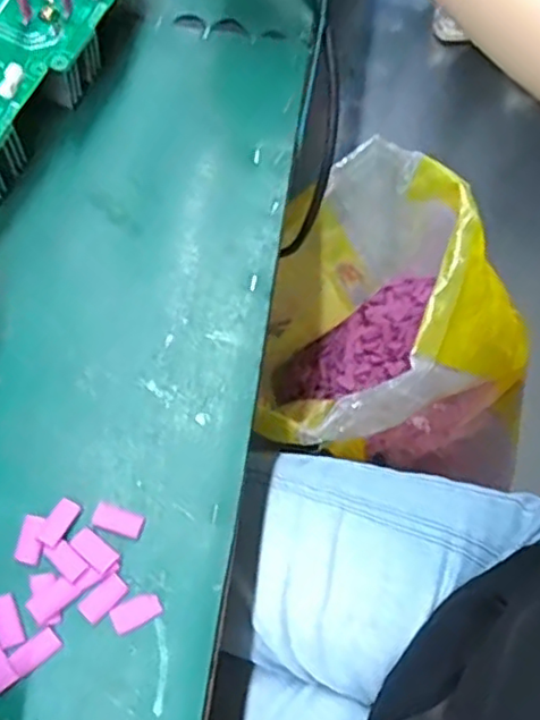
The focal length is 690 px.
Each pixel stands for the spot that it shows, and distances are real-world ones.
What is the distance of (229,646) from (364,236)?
43.9 cm

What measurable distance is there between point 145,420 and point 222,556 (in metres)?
0.084

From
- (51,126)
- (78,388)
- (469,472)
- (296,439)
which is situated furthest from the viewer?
(469,472)

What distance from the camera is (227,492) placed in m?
0.353

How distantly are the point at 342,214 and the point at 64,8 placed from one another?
1.185 feet

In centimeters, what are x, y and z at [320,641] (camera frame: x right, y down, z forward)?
(3.6, 20.1, 47.6)

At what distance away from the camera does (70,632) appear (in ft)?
1.044

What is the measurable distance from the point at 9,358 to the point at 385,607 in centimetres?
30.3

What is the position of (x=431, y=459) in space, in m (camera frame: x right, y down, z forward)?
(0.201, 0.128, 0.880)

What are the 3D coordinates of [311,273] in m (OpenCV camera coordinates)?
(0.043, -0.091, 0.773)

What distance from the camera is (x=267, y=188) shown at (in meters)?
0.424

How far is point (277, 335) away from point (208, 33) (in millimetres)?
459

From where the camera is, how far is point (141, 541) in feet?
1.108

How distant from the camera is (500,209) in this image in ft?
5.098

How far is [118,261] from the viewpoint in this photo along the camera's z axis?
40.0cm

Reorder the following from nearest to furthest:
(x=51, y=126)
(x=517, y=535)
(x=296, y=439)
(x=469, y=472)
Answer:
(x=51, y=126) → (x=517, y=535) → (x=296, y=439) → (x=469, y=472)

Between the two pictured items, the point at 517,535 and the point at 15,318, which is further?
the point at 517,535

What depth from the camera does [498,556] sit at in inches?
19.66

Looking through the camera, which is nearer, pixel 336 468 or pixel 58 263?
pixel 58 263

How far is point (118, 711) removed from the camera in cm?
30.9

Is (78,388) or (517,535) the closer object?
(78,388)

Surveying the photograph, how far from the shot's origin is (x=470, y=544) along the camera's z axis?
50.0 centimetres

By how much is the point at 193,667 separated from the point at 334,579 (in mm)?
182
